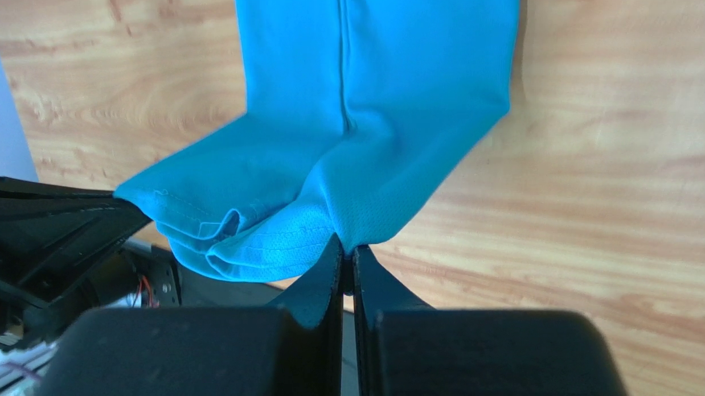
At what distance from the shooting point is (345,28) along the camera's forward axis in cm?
25.1

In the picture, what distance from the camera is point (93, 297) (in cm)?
44.3

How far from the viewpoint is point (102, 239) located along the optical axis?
22.2 cm

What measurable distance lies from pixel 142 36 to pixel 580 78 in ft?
1.299

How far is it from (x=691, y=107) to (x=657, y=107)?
0.043 ft

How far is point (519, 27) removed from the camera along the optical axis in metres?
0.209

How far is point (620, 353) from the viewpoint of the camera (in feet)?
0.768

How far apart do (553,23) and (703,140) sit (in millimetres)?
96

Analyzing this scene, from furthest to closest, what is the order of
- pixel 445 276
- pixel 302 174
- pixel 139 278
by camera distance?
pixel 139 278
pixel 445 276
pixel 302 174

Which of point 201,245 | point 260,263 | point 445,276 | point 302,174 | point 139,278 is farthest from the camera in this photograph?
point 139,278

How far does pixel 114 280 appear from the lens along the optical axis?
47.0 centimetres

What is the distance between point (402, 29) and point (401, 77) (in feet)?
0.096

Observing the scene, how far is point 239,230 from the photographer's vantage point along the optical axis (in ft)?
0.634

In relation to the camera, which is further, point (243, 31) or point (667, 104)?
point (243, 31)

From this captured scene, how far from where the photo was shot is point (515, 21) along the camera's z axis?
20.5cm

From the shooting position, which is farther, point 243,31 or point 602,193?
point 243,31

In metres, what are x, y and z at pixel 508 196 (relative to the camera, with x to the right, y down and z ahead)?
(0.102, -0.001, 0.239)

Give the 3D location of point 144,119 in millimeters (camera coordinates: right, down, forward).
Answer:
(-235, -89, 413)

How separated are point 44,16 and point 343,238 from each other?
21.80 inches

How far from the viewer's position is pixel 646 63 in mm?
186

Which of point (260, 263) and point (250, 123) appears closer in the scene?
point (260, 263)

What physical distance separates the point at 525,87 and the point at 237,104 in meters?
0.240

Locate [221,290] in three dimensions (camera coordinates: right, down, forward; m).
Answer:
(-0.154, 0.109, 0.431)
